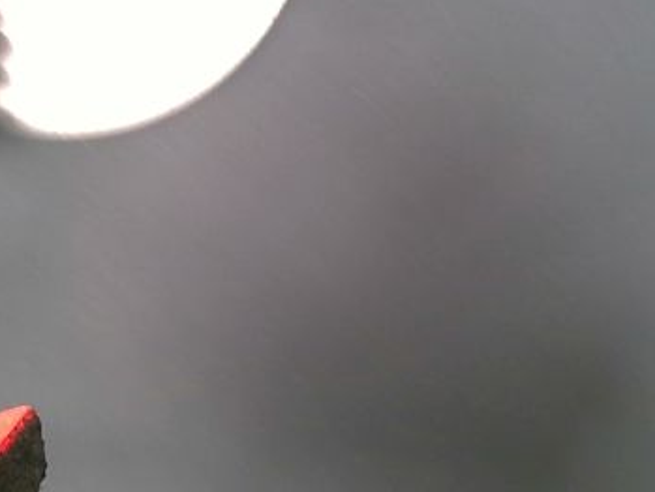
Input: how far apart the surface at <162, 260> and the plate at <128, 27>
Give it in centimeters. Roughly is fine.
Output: 6
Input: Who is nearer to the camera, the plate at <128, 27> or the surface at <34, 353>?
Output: plate at <128, 27>
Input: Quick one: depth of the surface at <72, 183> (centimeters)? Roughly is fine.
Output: 20
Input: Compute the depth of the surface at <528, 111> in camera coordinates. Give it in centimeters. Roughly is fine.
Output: 19
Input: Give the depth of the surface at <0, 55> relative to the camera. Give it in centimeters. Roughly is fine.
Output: 18
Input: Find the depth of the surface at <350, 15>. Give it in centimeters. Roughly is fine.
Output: 19
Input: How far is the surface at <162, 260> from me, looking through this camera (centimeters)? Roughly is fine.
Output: 20
